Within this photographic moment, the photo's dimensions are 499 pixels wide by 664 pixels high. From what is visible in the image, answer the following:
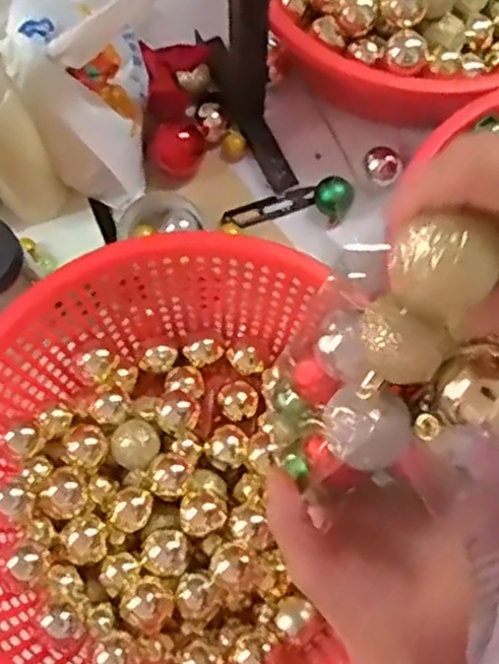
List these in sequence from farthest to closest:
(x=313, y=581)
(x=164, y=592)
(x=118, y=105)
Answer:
(x=118, y=105) → (x=164, y=592) → (x=313, y=581)

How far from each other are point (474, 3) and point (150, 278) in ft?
1.30

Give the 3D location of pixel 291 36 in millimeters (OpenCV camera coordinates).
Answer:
(37, -260, 648)

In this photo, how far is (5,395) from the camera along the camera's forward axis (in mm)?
594

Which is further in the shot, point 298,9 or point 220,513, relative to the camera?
point 298,9

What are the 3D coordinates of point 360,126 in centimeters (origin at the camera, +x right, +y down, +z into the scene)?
(11.5, -21.4, 76.7)

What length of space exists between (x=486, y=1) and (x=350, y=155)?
7.41 inches

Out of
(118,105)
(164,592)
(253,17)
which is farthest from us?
(118,105)

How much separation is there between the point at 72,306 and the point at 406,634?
0.37 m

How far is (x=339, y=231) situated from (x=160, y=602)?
1.244 feet

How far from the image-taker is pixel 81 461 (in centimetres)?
59.5

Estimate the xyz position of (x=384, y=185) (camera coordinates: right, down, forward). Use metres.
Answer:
(0.135, -0.147, 0.739)

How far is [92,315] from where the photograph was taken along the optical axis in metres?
0.63

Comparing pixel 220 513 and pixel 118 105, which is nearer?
pixel 220 513

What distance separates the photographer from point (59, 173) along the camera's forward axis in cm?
70.9

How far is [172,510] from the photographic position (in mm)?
608

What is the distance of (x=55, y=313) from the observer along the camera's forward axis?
1.992ft

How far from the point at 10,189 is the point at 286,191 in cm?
26.6

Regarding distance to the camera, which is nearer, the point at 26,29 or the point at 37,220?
the point at 26,29

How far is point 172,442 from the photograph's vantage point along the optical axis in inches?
24.80

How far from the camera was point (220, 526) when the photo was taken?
585mm

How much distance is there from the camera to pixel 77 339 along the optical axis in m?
0.63

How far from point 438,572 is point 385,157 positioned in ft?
1.48
